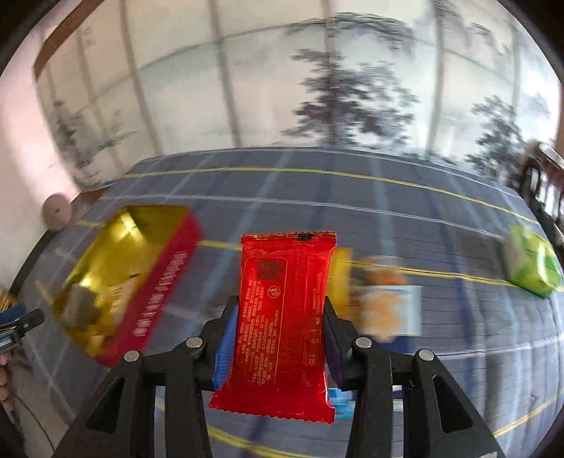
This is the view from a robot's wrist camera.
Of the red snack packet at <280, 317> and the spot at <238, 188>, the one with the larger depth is the spot at <238, 188>.
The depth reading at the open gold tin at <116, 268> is 11.0 inches.
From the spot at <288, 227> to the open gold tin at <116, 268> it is 11.2 inches.
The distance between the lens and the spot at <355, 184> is 14.4 inches.
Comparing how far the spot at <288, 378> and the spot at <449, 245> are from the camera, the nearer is the spot at <288, 378>.
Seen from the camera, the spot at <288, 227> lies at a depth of 11.9 inches.
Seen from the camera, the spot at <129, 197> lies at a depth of 17.4 inches.
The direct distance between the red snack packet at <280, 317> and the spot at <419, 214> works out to 12.3 inches.
